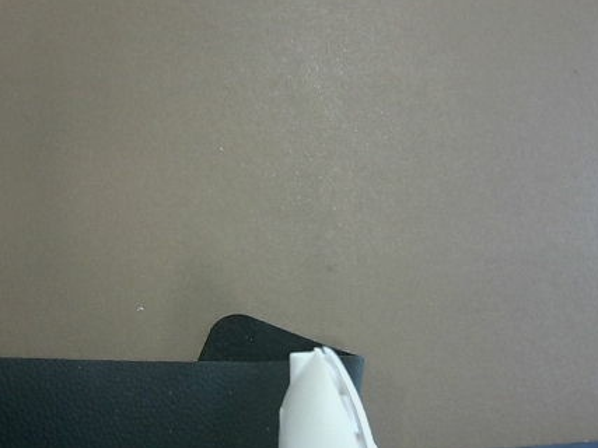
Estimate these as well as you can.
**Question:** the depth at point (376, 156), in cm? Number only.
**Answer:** 26.7

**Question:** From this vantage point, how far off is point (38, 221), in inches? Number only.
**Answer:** 9.3

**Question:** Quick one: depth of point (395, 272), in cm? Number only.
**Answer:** 25.1

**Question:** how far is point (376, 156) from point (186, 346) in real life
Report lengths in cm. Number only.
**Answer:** 10.8

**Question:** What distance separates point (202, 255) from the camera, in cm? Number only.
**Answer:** 24.1

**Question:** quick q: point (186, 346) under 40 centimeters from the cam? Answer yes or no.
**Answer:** Yes

